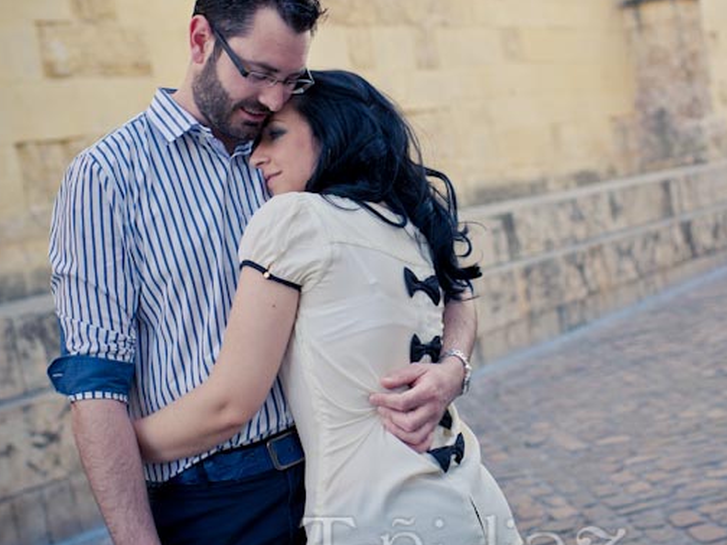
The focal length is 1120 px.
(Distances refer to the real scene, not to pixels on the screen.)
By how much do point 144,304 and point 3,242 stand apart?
4.13m

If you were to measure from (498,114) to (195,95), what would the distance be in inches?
298

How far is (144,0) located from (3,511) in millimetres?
3124

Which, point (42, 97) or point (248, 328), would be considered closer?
point (248, 328)

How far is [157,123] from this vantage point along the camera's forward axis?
196 centimetres

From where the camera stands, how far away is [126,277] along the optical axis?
1.83 meters

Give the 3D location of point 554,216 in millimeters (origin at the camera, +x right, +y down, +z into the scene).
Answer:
(1454, -421, 8456)

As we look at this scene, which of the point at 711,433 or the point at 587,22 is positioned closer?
the point at 711,433

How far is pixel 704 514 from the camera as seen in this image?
13.2ft

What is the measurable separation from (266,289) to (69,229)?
0.38m

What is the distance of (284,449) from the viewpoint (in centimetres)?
191

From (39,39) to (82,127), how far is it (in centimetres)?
50

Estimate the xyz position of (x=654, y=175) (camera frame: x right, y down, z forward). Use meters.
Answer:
(2.65, -0.89, 10.05)

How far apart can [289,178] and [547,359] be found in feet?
19.2

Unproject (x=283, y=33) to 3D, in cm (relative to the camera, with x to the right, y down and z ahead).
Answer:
(-13, -40, 188)

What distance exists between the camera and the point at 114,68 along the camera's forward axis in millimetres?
6369

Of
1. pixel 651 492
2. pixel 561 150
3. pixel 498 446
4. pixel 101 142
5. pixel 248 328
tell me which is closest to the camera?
pixel 248 328

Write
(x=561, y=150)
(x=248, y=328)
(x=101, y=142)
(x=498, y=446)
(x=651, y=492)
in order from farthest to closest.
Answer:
1. (x=561, y=150)
2. (x=498, y=446)
3. (x=651, y=492)
4. (x=101, y=142)
5. (x=248, y=328)

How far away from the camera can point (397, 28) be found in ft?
27.7

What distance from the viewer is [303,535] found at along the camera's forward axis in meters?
1.93

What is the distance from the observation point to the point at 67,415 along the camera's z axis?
16.6 feet

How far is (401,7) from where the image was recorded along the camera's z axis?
8.48 metres

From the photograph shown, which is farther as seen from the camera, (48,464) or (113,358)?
(48,464)
